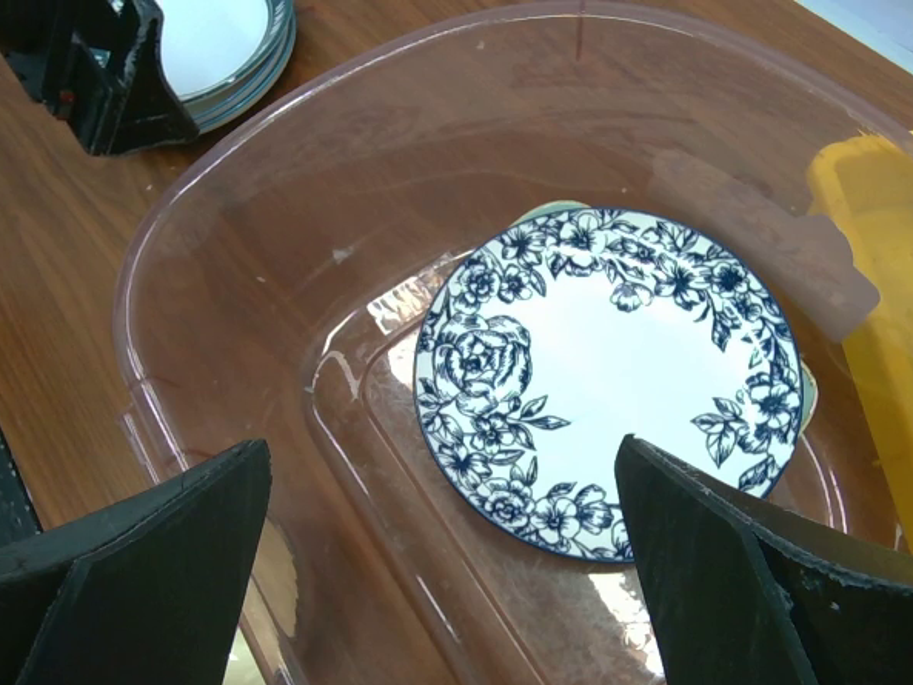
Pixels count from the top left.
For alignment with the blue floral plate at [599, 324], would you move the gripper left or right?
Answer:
right
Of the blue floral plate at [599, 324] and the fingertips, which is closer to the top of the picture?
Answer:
the blue floral plate at [599, 324]
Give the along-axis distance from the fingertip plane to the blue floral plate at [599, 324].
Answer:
7.2in
